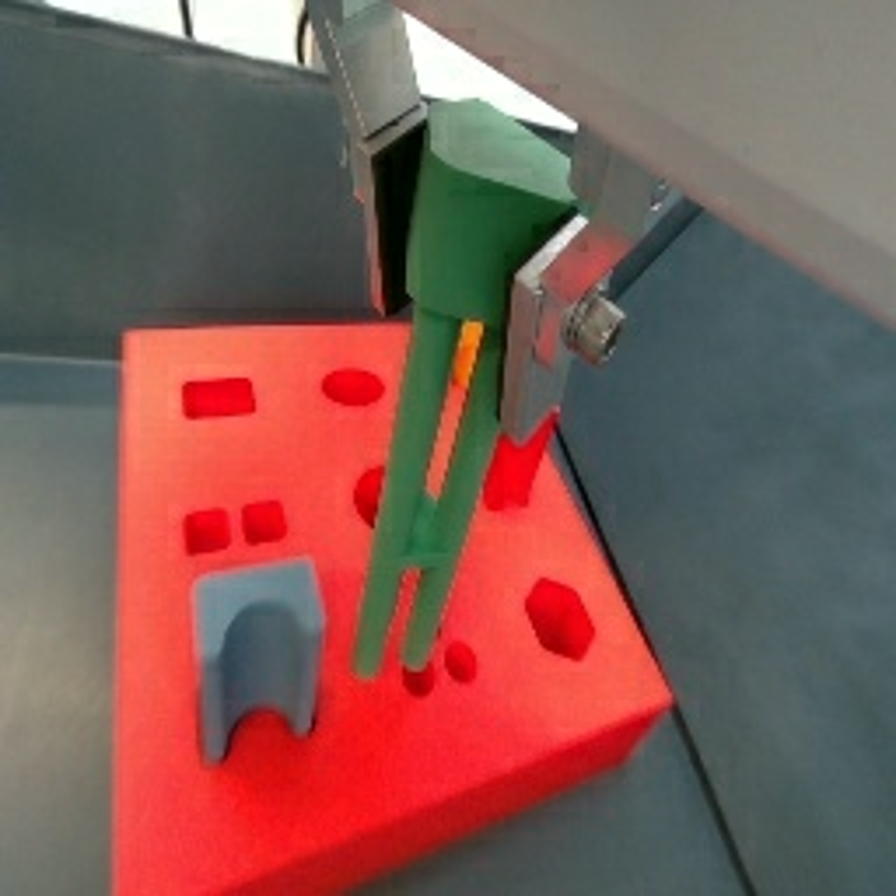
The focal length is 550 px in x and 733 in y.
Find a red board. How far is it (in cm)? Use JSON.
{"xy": [239, 453], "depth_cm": 27.5}
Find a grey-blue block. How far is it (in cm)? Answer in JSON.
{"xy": [260, 631], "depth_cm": 18.3}
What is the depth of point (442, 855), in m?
0.24
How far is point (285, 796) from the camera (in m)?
0.19
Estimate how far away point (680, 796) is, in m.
0.28
